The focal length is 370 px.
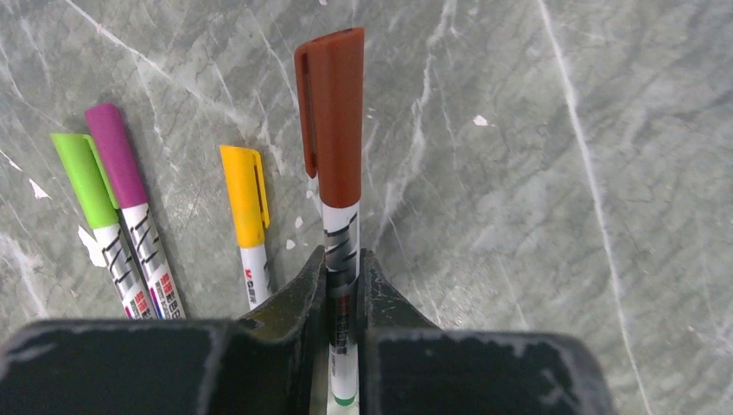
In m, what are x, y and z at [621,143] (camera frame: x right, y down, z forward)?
(0.098, -0.025, 0.142)

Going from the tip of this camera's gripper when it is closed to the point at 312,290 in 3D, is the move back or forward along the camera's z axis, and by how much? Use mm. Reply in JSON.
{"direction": "back", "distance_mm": 53}

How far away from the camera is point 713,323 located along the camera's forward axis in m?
0.154

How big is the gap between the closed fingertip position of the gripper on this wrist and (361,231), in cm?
1.3

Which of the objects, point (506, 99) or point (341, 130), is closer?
point (341, 130)

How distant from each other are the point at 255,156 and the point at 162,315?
0.084 m

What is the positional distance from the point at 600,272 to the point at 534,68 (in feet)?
0.286

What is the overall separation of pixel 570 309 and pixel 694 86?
0.097 m

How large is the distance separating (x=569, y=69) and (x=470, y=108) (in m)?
0.038

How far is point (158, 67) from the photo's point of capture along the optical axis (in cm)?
15.1

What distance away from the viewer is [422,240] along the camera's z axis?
0.157 m

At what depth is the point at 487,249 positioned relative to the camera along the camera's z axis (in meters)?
0.155

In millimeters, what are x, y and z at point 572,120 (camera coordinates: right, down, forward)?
(79, -34, 141)

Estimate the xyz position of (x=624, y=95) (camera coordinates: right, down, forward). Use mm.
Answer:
(97, -43, 138)

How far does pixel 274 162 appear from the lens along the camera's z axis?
15.5 centimetres

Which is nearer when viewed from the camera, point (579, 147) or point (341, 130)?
point (341, 130)

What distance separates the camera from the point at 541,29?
0.136 m

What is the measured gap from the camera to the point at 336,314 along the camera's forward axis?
0.372 feet

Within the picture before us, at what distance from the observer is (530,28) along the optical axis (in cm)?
13.6

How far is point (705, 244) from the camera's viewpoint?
0.147 meters

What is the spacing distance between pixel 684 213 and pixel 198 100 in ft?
0.655

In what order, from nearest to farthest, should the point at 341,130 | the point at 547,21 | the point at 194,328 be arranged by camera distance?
the point at 194,328 → the point at 341,130 → the point at 547,21

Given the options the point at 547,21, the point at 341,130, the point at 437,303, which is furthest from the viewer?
the point at 437,303

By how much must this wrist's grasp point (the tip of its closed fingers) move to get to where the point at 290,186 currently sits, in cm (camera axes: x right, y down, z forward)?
(-2.5, -2.7, 0.7)

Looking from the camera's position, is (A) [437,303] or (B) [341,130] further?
(A) [437,303]

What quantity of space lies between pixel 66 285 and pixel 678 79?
274mm

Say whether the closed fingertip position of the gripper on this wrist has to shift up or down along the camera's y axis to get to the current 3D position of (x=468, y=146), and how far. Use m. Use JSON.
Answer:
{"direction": "up", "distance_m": 0.042}
